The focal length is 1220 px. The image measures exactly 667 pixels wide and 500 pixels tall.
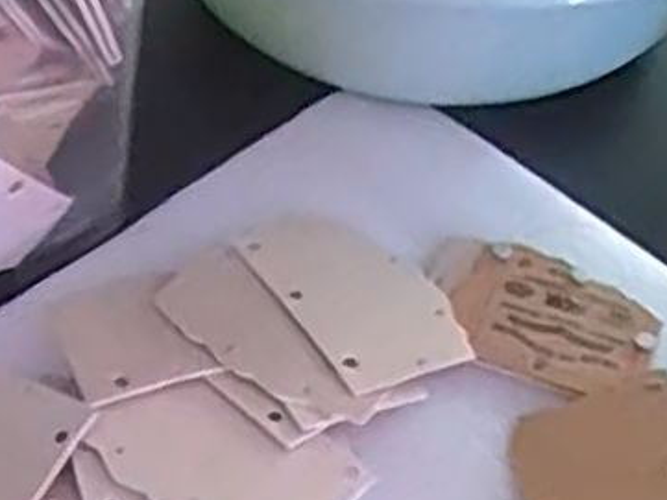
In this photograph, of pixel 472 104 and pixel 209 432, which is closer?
pixel 209 432

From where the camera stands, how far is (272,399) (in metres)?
0.388

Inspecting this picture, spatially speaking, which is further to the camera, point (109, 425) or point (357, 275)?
point (357, 275)

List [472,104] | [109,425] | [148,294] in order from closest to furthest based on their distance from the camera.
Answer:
[109,425] < [148,294] < [472,104]

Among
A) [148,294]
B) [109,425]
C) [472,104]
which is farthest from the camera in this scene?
[472,104]

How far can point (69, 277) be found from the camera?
17.40 inches

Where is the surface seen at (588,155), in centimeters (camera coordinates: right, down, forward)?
(11.2, -4.1, 53.8)

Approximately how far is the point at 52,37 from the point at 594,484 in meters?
0.225

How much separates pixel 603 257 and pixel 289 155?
5.15 inches

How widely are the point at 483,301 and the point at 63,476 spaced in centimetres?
16.0

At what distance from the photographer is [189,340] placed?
405mm

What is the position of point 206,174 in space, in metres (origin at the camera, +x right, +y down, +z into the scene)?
(-0.049, -0.029, 0.476)

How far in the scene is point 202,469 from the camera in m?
0.369

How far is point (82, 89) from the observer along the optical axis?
41.5cm

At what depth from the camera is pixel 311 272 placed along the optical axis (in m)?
0.435

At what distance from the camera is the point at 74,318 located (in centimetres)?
41.6

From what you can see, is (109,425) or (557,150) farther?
(557,150)

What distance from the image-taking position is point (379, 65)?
0.487 metres

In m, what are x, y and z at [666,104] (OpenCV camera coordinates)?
(0.144, -0.063, 0.531)

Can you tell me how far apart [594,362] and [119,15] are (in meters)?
0.197

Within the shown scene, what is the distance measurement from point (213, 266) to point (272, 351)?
1.80 inches

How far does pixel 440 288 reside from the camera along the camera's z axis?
1.447 ft
